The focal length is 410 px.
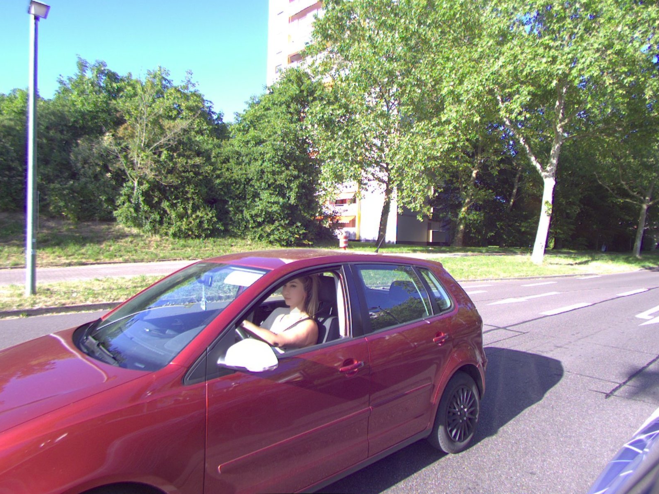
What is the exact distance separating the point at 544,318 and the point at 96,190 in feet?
61.5

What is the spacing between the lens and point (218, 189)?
847 inches

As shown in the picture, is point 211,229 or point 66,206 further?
point 211,229

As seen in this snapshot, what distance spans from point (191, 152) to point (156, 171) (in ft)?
17.6

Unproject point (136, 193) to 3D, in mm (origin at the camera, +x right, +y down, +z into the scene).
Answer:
(-9090, -2444, 18811)

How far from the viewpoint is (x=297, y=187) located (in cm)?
2259

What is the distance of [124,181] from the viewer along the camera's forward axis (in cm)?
1975

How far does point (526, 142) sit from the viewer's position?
91.8 ft

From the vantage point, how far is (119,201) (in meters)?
17.9

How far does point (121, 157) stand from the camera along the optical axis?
1909 cm

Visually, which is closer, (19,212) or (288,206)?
(19,212)

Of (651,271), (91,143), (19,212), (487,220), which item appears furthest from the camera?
(487,220)

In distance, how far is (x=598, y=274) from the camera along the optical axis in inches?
817

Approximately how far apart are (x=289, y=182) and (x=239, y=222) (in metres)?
3.52

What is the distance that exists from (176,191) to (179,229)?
6.23 ft

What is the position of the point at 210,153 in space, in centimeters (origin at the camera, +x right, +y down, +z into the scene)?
(-659, -495, 2221)

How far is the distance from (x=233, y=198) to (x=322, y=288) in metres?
19.2

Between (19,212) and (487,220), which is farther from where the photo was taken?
(487,220)

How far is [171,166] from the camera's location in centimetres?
1974

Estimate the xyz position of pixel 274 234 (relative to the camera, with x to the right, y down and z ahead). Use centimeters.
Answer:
(-304, -69, 2207)

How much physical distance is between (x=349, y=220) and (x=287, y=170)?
26.1 metres

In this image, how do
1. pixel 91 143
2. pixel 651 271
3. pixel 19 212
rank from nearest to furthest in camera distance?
pixel 19 212 → pixel 91 143 → pixel 651 271

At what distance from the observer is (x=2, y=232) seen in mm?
15520
